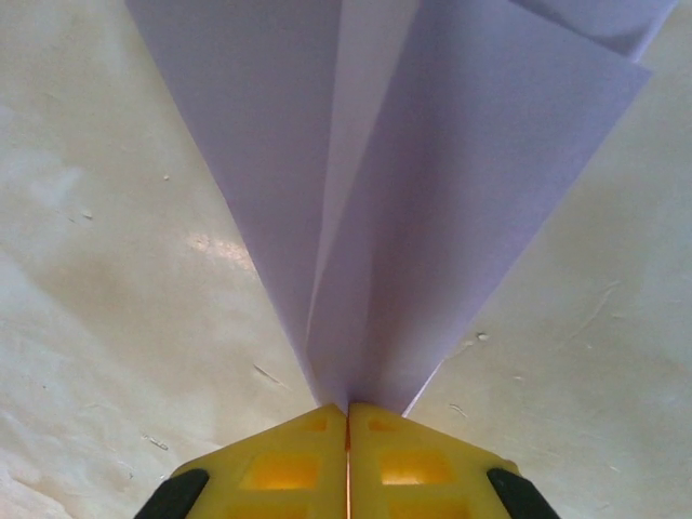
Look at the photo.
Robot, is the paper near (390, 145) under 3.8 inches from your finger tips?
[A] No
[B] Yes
[B] Yes
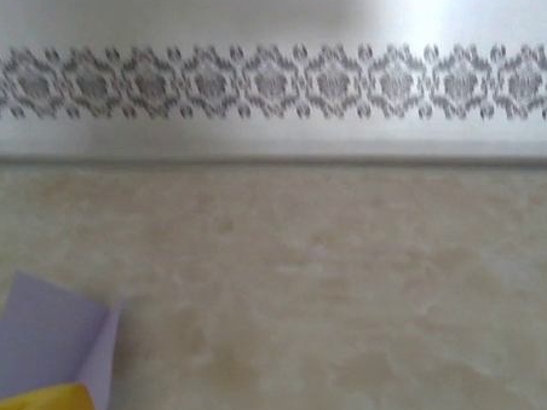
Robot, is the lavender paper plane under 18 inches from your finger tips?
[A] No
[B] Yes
[B] Yes
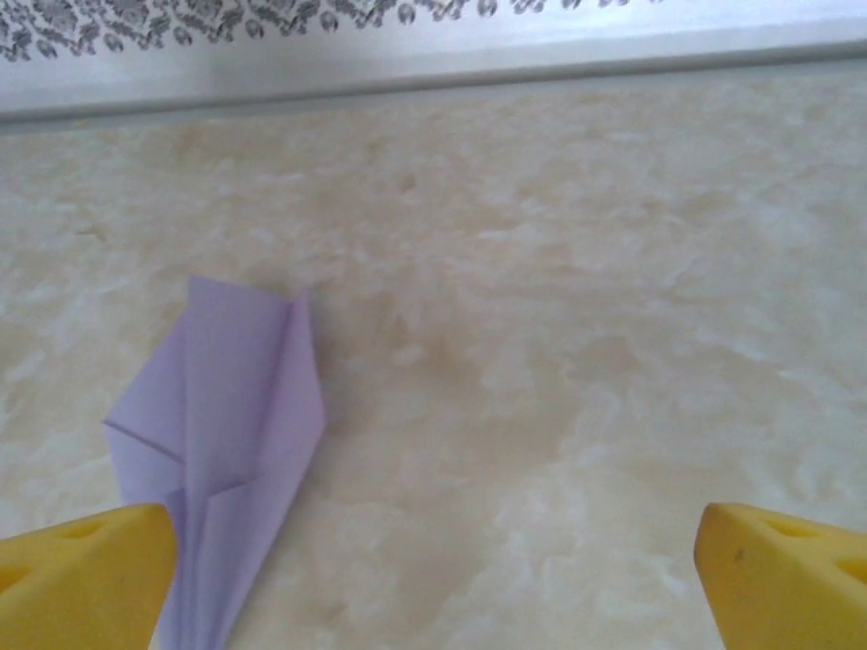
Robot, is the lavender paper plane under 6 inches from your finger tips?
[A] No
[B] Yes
[A] No
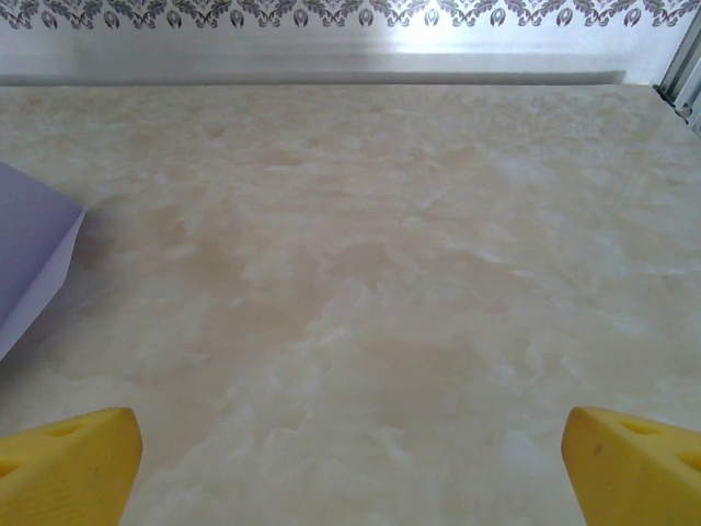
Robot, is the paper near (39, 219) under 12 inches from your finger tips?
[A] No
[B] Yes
[B] Yes
